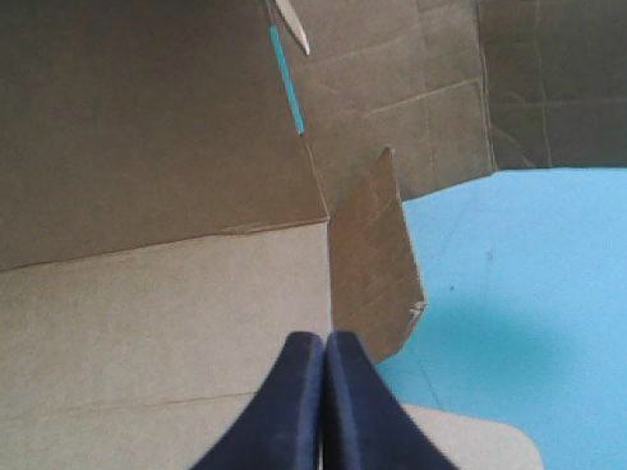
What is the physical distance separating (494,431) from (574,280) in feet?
0.389

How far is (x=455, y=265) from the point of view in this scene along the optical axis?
0.420 meters

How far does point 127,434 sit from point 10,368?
3.73 inches

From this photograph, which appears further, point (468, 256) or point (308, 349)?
point (468, 256)

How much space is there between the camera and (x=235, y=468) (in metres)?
0.076

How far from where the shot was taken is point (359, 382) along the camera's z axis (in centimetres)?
9.8

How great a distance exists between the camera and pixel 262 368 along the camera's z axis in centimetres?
37.3

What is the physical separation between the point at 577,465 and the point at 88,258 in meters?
0.329

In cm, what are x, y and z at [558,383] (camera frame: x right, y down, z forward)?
(14.1, 8.5, 36.8)

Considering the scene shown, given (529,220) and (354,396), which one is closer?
(354,396)

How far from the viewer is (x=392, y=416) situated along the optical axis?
89mm

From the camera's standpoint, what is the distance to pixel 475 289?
1.340ft

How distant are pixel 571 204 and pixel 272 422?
0.403 m

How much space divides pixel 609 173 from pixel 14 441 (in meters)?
0.426

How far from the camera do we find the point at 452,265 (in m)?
0.420

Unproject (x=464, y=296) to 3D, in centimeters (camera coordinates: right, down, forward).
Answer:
(9.6, 4.0, 40.6)

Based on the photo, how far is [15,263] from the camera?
1.448ft

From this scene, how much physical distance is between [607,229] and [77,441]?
1.175ft

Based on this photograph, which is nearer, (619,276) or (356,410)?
(356,410)

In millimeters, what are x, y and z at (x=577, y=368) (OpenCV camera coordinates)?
(154, 77, 372)

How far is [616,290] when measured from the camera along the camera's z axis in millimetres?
401
